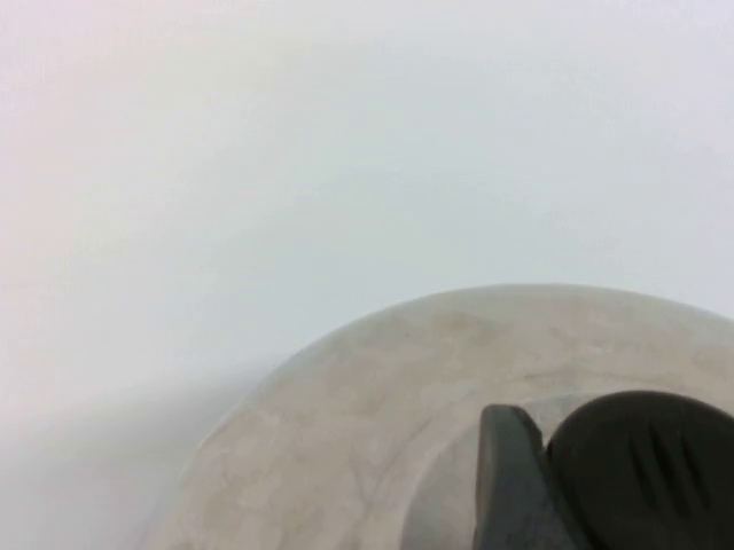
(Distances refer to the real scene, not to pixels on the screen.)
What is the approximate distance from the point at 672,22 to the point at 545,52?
6.4cm

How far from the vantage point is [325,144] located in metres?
0.29

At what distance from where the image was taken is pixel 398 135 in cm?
29.1

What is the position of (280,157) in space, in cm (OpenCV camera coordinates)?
(-3.3, -5.2, 28.1)

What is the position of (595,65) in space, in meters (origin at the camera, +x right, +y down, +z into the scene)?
(0.103, -0.097, 0.308)

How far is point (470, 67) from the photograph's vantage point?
0.30 m

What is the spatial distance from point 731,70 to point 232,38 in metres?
0.22

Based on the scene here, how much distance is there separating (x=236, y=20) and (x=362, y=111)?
64 millimetres

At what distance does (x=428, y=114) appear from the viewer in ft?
0.96

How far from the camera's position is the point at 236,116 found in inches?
11.20

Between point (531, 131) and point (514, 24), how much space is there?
2.08 inches

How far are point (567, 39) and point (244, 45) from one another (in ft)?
0.47

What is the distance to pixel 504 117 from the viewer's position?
29.7cm

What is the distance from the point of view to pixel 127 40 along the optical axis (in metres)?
0.28

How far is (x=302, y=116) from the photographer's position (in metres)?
0.29

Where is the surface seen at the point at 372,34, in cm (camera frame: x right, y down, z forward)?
(0.4, -10.8, 30.0)

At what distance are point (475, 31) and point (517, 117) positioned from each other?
4.5 cm

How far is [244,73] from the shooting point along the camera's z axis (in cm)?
29.1
